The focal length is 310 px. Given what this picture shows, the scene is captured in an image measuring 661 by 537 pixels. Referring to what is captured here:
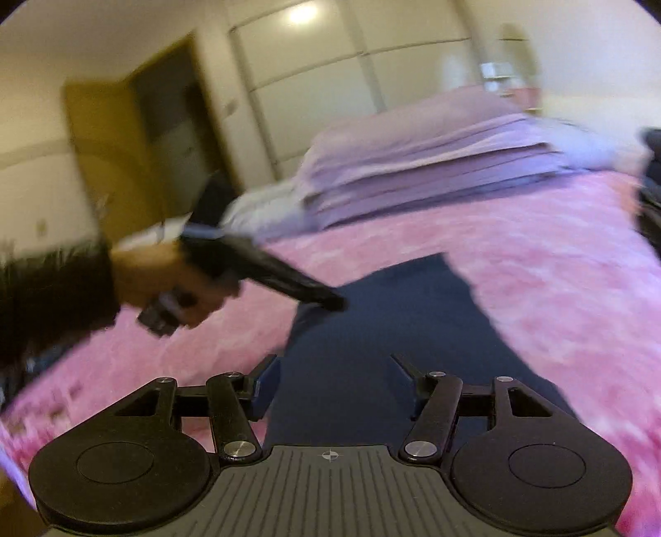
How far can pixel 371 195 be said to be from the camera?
31.27 inches

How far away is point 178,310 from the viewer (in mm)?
328

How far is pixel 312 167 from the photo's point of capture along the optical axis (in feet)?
2.699

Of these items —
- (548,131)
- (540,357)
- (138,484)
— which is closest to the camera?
(138,484)

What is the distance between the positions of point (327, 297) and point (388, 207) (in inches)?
20.77

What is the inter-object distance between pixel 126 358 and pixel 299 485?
26.58 inches

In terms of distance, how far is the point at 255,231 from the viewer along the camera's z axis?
929 mm

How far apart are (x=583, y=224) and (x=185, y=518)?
0.680 meters

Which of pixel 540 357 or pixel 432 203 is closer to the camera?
pixel 540 357

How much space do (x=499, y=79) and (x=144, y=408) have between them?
8.331 feet

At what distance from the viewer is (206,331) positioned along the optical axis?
0.555m

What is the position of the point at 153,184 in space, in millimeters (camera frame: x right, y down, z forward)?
(-1567, -880, 2268)

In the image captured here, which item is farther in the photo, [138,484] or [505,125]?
[505,125]

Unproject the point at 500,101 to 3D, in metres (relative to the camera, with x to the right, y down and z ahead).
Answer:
(0.434, -0.474, 0.603)

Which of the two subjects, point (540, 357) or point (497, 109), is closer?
point (540, 357)

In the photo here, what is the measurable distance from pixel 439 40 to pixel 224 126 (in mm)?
1825

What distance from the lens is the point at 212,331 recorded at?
1.803ft

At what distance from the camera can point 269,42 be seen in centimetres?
181.4

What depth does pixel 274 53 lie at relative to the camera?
186.2 centimetres

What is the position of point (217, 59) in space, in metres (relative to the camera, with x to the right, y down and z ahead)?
(-0.945, -1.865, 1.914)

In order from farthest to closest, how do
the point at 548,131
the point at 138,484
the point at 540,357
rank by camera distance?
the point at 548,131 > the point at 540,357 > the point at 138,484

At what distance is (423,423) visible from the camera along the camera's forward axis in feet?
0.221

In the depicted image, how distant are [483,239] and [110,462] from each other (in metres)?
0.607
